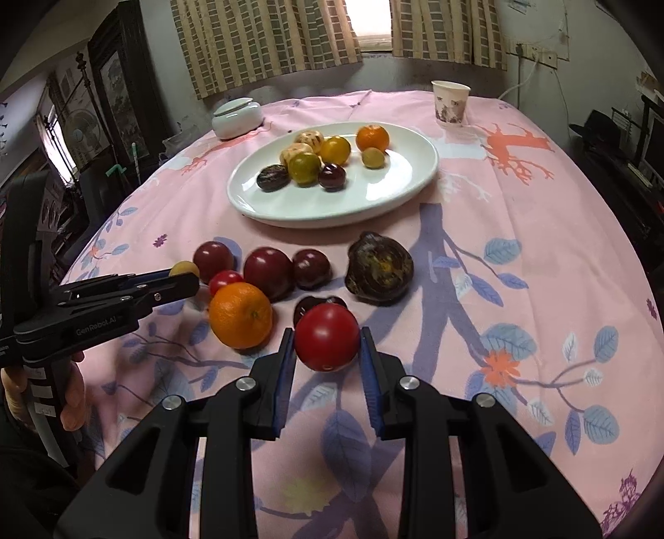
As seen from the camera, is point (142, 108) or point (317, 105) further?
point (142, 108)

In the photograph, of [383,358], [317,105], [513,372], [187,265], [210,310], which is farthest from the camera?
[317,105]

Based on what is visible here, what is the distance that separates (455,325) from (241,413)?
14.3 centimetres

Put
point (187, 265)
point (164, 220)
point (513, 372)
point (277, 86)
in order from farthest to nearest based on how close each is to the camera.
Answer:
1. point (277, 86)
2. point (164, 220)
3. point (187, 265)
4. point (513, 372)

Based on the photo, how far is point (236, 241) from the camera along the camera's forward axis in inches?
10.22

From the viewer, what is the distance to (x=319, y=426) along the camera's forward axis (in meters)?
0.129

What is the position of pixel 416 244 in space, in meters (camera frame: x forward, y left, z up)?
(0.209, -0.075, 0.023)

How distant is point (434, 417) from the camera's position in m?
0.059

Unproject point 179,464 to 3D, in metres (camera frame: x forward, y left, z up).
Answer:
(0.044, 0.040, -0.051)

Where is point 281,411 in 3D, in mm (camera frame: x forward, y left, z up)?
(77, 16, -49)

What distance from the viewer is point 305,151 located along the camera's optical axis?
30.8 cm

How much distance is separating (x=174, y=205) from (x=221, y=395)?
39.5 centimetres

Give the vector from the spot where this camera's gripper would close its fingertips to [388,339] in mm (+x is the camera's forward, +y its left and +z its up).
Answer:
(31, -38, -9)

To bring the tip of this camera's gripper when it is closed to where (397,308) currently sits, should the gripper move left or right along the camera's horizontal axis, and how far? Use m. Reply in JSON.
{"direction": "right", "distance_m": 0.047}

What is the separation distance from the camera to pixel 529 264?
0.550 ft

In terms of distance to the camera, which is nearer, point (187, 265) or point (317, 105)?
point (187, 265)

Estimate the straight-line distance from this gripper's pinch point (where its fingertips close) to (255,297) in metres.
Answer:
0.062

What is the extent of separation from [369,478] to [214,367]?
128 millimetres

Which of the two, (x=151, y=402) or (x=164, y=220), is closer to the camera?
(x=151, y=402)

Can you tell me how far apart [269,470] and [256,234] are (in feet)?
0.715

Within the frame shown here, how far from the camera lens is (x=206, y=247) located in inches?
8.27

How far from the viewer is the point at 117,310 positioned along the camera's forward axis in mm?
99

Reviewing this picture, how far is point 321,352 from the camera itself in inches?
4.21

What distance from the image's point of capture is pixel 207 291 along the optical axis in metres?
0.213

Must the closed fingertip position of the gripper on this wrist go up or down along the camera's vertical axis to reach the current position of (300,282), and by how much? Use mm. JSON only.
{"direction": "up", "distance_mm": 28}

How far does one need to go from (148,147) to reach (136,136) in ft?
0.479

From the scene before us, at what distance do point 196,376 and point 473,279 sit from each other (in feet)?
0.725
